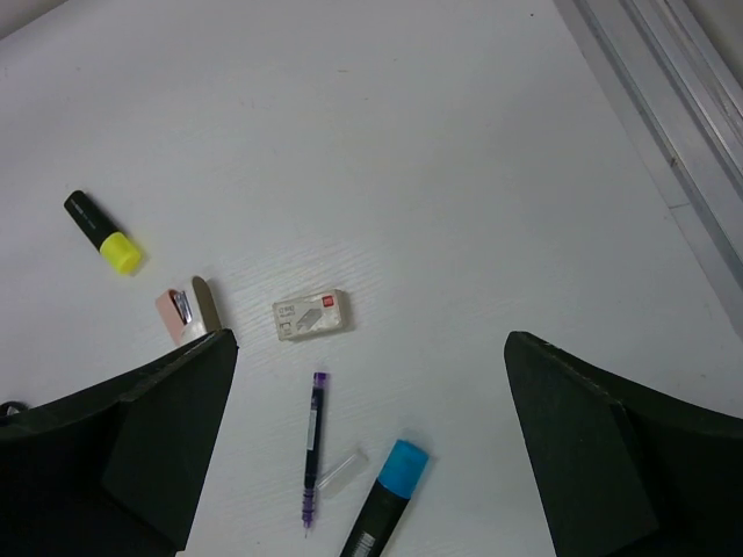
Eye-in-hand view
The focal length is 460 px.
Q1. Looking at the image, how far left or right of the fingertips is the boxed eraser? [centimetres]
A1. left 4.4 cm

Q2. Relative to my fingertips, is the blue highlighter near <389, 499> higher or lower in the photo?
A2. lower

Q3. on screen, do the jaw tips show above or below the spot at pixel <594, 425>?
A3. above

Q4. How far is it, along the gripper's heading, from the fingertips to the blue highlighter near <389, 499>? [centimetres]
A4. 0.9 cm

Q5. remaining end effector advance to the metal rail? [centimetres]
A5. 23.1 cm

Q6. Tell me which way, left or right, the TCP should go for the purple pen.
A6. left

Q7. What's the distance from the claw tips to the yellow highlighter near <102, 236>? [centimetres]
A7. 36.3 cm

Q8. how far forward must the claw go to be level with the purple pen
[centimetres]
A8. 4.7 cm

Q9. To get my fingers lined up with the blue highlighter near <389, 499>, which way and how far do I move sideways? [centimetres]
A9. right 1.5 cm

